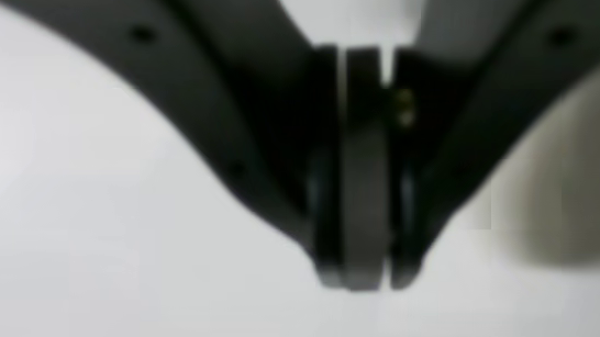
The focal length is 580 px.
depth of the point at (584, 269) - 16.4 cm
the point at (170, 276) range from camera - 16.2 cm
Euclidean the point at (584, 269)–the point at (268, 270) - 9.2 cm
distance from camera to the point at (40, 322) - 16.1 cm
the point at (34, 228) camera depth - 16.2 cm
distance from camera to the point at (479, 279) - 16.3 cm
